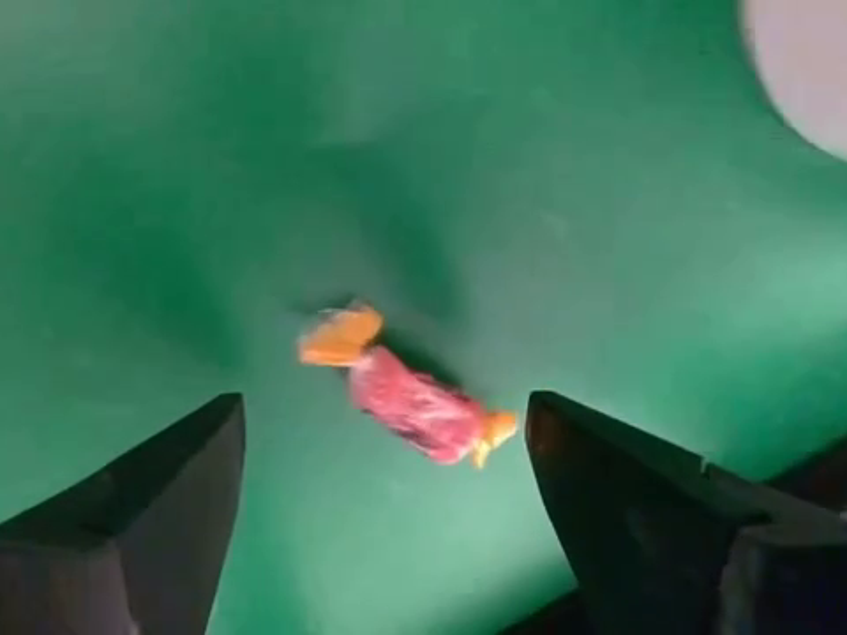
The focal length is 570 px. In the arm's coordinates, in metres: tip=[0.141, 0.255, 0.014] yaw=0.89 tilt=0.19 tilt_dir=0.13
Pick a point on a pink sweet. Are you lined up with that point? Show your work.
Pink sweet: at (419, 404)
Going straight down, the gripper lands at: (385, 379)
Gap right in the image ≈ 0.007 m
Gap up in the image ≈ -0.006 m
Image right, in the arm's axes = (cos(yaw), sin(yaw)) = (cos(0.89), sin(0.89)) = (0.629, 0.777)
Image up, in the arm's axes = (-sin(yaw), cos(yaw)) = (-0.777, 0.629)
Move = gap right × image right + gap up × image up = 0.007 × (0.629, 0.777) + (-0.006) × (-0.777, 0.629) = (0.009, 0.002) m
Goal = tip + move = (0.141, 0.255) + (0.009, 0.002) = (0.150, 0.257) m
Length of the move = √(0.009² + 0.002²) = 0.009 m
Lined up (within 0.02 m)? 0.009 < 0.02, so yes
